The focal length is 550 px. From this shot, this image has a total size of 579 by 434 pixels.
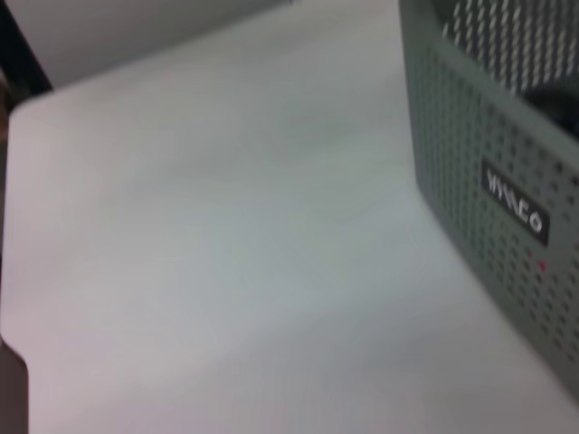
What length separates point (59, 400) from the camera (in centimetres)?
38.3

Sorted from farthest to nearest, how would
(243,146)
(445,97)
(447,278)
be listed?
1. (243,146)
2. (447,278)
3. (445,97)

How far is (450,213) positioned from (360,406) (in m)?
0.14

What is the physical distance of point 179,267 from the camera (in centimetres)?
44.9

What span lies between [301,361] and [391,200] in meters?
0.16

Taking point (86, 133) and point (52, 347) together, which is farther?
point (86, 133)

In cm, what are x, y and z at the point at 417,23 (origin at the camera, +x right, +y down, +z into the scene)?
(6.7, -10.8, 30.5)

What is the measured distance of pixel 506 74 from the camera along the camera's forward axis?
454mm

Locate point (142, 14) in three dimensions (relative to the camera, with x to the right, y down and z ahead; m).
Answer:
(-0.227, -0.306, 0.824)

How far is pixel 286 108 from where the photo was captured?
0.58 meters

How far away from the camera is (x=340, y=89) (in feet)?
1.90

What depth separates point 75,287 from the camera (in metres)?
0.46

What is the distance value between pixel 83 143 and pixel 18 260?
173 mm

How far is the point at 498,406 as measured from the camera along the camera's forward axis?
1.023ft

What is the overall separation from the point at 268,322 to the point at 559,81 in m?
0.32

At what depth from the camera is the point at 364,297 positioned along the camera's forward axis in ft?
1.26

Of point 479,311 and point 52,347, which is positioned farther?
point 52,347

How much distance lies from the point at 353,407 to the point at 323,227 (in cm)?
15.5

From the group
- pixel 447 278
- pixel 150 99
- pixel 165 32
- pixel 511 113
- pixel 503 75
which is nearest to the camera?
pixel 511 113

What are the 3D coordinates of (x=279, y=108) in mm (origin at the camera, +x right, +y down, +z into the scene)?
(-17, -120, 583)

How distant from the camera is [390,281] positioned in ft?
1.28

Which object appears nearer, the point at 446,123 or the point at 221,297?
the point at 446,123

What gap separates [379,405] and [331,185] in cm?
20.5
